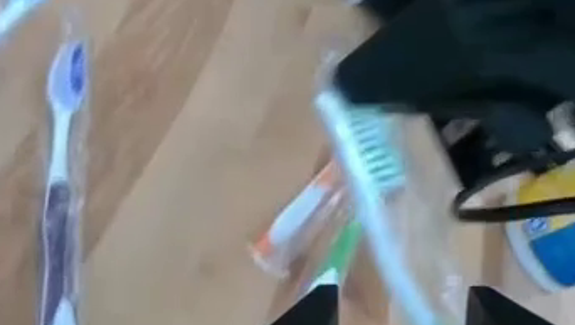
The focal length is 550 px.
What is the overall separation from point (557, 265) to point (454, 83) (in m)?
0.375

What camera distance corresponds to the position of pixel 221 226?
0.283 m

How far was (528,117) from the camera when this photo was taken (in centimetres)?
17.0

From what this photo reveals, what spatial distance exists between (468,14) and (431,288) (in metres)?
0.261

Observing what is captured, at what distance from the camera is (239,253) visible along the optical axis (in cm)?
28.2

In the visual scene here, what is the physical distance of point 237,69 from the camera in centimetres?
34.6

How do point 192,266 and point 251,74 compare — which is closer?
point 192,266

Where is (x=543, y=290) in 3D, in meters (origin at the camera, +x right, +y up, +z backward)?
(0.239, -0.119, -0.478)

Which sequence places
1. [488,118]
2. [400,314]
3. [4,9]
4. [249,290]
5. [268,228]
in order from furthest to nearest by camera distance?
1. [400,314]
2. [268,228]
3. [249,290]
4. [4,9]
5. [488,118]

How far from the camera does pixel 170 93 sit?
11.92 inches

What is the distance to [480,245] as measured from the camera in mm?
440

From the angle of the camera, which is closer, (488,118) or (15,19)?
(488,118)

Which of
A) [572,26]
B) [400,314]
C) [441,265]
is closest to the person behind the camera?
[572,26]

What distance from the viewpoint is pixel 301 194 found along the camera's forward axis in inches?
13.00

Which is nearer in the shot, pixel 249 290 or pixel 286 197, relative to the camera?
pixel 249 290

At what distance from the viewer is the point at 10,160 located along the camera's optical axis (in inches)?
9.15

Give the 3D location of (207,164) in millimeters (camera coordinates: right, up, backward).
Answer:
(-41, -2, -297)

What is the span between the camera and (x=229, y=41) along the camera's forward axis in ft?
1.159

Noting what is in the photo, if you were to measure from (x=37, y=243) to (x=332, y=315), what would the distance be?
16.8 cm

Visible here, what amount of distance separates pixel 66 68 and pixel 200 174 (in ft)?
0.257

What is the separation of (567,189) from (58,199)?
1.282ft

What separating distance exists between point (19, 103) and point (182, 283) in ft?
0.336

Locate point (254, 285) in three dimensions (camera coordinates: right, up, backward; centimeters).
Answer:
(-1.6, -6.3, -27.8)
